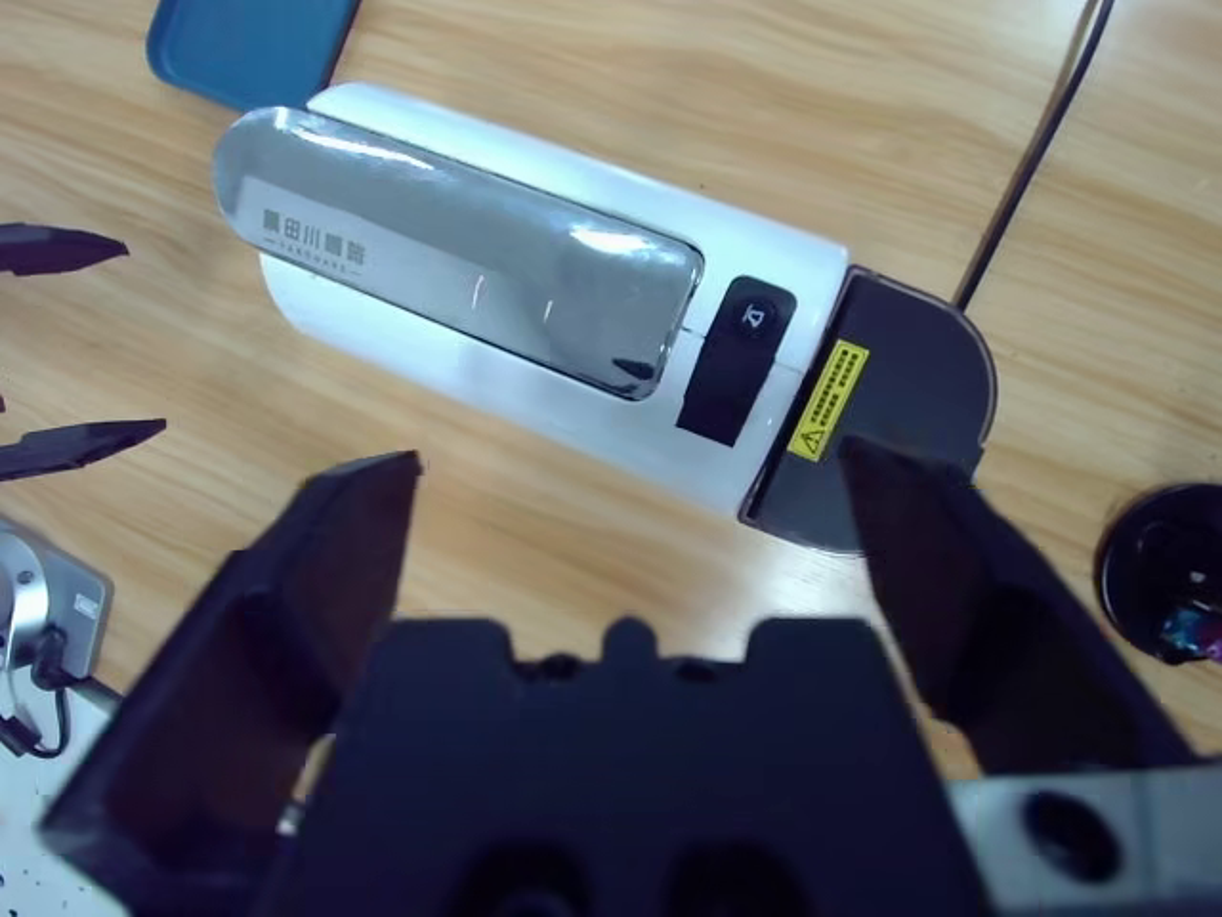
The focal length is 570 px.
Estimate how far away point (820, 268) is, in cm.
17.0
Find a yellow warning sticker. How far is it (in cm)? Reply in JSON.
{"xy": [842, 371], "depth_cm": 21.3}
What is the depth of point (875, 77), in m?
0.355
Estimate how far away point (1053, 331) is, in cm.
34.9
